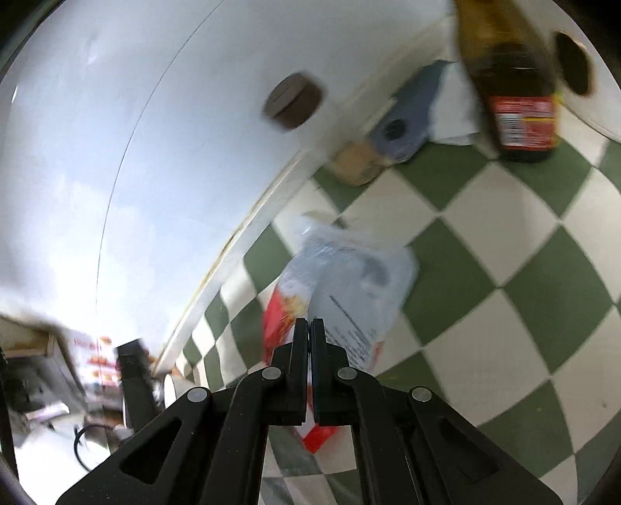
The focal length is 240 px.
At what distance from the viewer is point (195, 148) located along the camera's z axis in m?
0.20

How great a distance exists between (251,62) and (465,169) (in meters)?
0.21

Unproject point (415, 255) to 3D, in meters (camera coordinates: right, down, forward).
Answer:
(0.086, -0.007, 0.182)

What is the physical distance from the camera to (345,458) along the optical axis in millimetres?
171

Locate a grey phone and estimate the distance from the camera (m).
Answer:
(408,128), 0.204 m

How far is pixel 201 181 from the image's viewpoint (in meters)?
0.23

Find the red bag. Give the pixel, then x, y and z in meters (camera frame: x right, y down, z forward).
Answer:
(280, 315), at (-0.033, 0.058, 0.265)

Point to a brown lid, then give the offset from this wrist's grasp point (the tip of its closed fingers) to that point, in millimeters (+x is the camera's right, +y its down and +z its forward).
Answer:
[295, 101], offset (-11, -149, 10)

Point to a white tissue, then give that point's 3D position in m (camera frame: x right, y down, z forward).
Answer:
(454,117), at (0.135, -0.136, 0.161)

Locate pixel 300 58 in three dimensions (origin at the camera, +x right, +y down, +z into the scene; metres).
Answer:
(-0.009, -0.193, 0.164)

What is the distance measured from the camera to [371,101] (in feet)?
0.72

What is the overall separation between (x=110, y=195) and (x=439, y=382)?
1.153ft

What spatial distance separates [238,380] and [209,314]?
0.14 m

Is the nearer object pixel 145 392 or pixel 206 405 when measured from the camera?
pixel 206 405

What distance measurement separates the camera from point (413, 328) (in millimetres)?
168

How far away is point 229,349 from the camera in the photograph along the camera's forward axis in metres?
0.34

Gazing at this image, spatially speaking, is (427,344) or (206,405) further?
(427,344)

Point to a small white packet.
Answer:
(349,303)

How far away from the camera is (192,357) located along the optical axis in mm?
426

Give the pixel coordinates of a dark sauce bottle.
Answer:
(512, 97)

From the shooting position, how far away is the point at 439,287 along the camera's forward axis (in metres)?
0.16

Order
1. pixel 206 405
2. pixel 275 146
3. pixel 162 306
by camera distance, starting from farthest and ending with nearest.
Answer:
pixel 162 306
pixel 275 146
pixel 206 405

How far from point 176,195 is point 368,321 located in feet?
0.76
